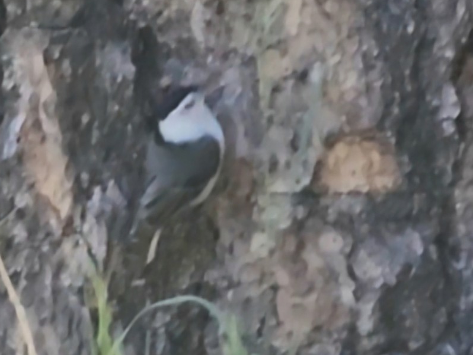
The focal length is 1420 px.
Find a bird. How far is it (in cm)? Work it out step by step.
Location: (179, 159)
Opposite edges: (148, 262), (199, 87)
Size in pixels = √((199 − 148)² + (262 − 87)²) = 182 px
True size ≈ 11.5 cm
Depth = focal length × true size ÷ size in pixels = 1420 × 11.5 ÷ 182 = 89.7 cm
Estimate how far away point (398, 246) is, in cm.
90.9
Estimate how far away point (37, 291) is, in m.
0.913
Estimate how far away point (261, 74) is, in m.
0.904
